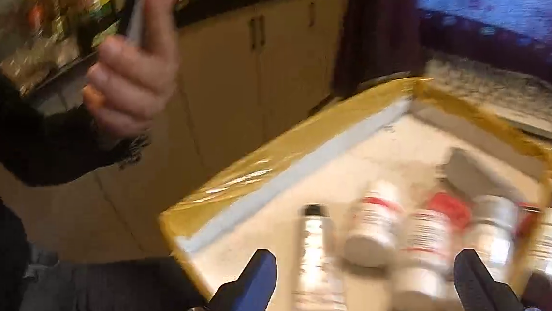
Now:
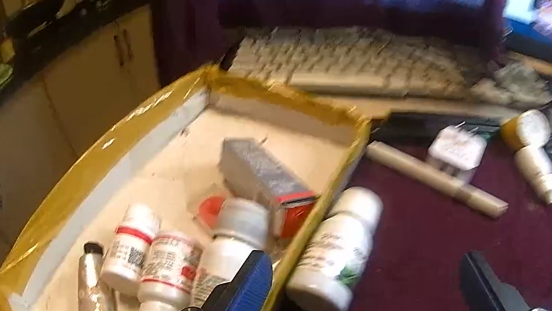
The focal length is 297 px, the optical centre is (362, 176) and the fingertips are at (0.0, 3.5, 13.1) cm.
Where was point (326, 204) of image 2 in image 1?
[540, 215]
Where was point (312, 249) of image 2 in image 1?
[537, 245]
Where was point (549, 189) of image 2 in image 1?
out of view
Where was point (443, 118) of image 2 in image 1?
out of view
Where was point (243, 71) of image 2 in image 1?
[445, 90]
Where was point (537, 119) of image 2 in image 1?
out of view
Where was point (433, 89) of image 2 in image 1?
out of view
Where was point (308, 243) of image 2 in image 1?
[532, 241]
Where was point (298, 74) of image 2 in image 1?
[488, 105]
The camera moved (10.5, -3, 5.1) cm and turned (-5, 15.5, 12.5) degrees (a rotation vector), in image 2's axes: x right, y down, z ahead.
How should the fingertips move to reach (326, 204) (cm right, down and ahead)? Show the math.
Match in image 1: (540, 215)
Lens distortion: too large to triangulate
Depth ~ 17.3 cm
Right of the camera = (x - centre x) * depth / focal length = (326 - 362) * 17.3 / 297 = -2.1 cm
Down from the camera = (y - centre y) * depth / focal length = (204 - 176) * 17.3 / 297 = 1.6 cm
Offset = (right, down, depth) - fingertips = (-2.1, 1.6, 17.3) - (0.0, 3.5, 13.1) = (-2.1, -1.9, 4.2) cm
Between the fingers? no
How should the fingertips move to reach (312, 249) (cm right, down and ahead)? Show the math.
Match in image 1: (537, 245)
Lens distortion: too large to triangulate
Depth ~ 15.4 cm
Right of the camera ~ -2.7 cm
Down from the camera ~ 3.9 cm
Offset = (right, down, depth) - fingertips = (-2.7, 3.9, 15.4) - (0.0, 3.5, 13.1) = (-2.7, 0.4, 2.3) cm
Between the fingers? no
